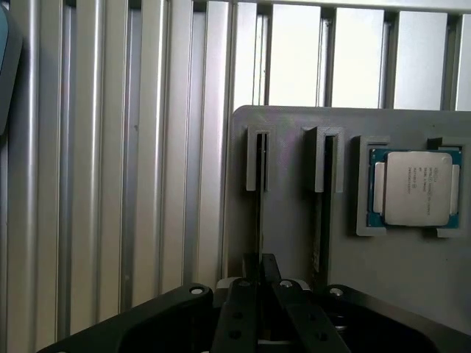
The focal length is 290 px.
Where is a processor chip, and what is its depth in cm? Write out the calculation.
Location: (417, 193)
Edge pixels: (417, 226), (419, 152)
Span in the image = √((419 - 417)² + (226 - 152)²) = 74 px
Physical span ≈ 4.2 cm
Distance = focal length · physical span / span in the image = 290 · 4.2 / 74 = 16.5 cm
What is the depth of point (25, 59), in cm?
17.8
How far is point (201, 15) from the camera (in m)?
0.184
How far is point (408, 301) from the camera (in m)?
0.178
